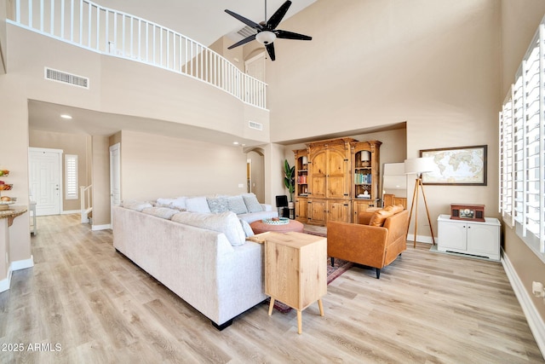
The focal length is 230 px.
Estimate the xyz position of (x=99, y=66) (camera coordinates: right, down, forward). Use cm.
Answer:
(-285, -189, 375)

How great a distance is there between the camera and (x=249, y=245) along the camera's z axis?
2193mm

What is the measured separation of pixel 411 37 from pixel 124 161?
677 centimetres

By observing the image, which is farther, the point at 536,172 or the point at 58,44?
the point at 58,44

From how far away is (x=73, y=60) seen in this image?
353 centimetres

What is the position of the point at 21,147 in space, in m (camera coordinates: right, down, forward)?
(-3.48, -0.49, 3.17)

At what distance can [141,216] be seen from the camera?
3.10 m

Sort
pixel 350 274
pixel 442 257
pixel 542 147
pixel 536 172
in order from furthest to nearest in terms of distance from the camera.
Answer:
1. pixel 442 257
2. pixel 350 274
3. pixel 536 172
4. pixel 542 147

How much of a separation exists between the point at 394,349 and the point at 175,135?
6078mm

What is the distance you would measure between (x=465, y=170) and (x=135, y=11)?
27.6 feet

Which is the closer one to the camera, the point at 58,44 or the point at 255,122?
the point at 58,44

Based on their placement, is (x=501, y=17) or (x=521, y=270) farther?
(x=501, y=17)

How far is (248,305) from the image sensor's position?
2.11m

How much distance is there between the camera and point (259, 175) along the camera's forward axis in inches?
382

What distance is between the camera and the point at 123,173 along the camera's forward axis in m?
5.33

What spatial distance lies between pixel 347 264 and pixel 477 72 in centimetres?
403

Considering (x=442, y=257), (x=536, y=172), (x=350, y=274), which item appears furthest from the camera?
(x=442, y=257)

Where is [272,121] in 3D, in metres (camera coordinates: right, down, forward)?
(0.01, -1.86, 7.01)

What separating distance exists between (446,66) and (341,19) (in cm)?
275

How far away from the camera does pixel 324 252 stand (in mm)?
2086

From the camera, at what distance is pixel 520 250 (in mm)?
2514

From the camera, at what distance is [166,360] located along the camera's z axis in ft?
5.33

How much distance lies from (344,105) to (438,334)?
483 cm
